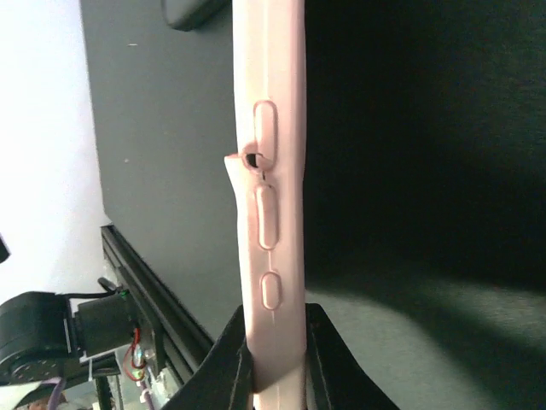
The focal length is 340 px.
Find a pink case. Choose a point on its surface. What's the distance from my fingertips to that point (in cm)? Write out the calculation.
Where the fingertips would meet: at (279, 322), depth ~ 9.6 cm
Pink case: at (266, 168), depth ~ 5.8 cm
Ahead = object depth - fingertip depth = 5.8 - 9.6 = -3.8 cm
Right of the fingertips ~ -0.3 cm
Down from the fingertips ~ -4.0 cm
Total distance = sqrt(ahead**2 + right**2 + down**2) = sqrt((-3.8)**2 + (-0.3)**2 + (-4.0)**2) = 5.5 cm
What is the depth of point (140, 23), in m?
0.272
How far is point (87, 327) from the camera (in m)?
0.366
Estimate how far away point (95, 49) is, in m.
0.468
